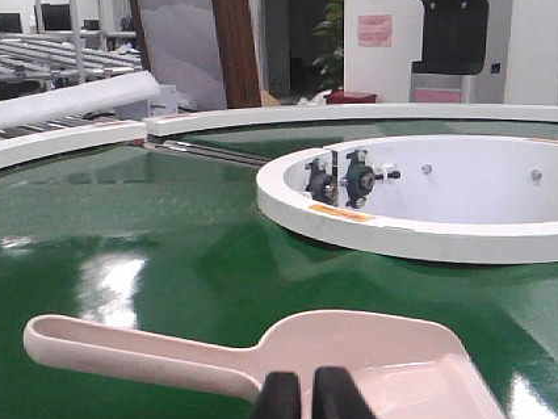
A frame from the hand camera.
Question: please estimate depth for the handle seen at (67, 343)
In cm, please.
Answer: 33.6 centimeters

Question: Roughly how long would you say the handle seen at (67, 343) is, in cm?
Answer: 12.0 centimeters

